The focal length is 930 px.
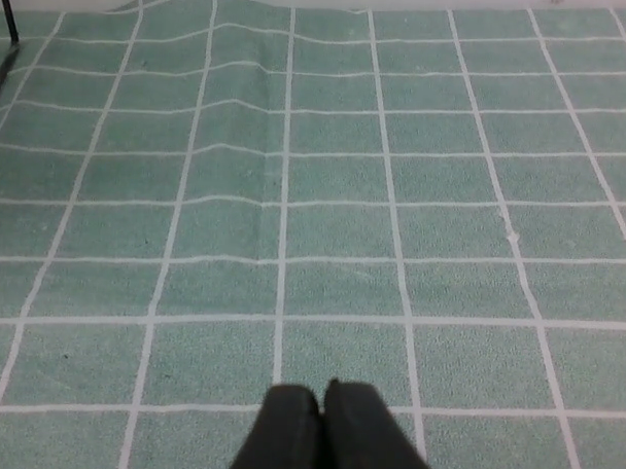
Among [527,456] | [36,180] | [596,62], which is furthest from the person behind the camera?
[596,62]

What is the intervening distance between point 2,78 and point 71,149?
0.088m

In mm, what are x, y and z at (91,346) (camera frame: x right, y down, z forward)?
(-82, 41, 343)

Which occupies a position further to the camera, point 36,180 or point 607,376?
point 36,180

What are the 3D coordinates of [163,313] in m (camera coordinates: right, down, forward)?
(-0.057, 0.030, 0.357)

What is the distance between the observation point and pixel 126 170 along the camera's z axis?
432mm

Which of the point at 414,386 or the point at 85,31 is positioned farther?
the point at 85,31

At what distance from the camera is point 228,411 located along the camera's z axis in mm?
319

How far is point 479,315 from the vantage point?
356mm

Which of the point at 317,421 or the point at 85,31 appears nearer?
the point at 317,421

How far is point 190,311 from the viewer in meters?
0.358

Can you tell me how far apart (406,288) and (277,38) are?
22.1cm

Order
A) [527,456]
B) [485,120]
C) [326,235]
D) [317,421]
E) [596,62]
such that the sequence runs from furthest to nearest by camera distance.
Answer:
[596,62]
[485,120]
[326,235]
[527,456]
[317,421]

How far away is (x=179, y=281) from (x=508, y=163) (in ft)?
0.544

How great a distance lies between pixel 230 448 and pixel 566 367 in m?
0.122

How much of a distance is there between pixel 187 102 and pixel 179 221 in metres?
0.100

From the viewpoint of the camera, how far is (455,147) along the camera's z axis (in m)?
0.445

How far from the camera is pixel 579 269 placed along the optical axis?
14.82 inches

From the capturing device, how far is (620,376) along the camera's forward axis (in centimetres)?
33.2

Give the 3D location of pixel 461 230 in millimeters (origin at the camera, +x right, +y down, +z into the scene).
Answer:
(63, -2, 396)

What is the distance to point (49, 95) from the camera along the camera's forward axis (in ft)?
1.595

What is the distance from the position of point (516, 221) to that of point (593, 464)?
0.415ft

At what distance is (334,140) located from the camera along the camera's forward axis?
1.476ft
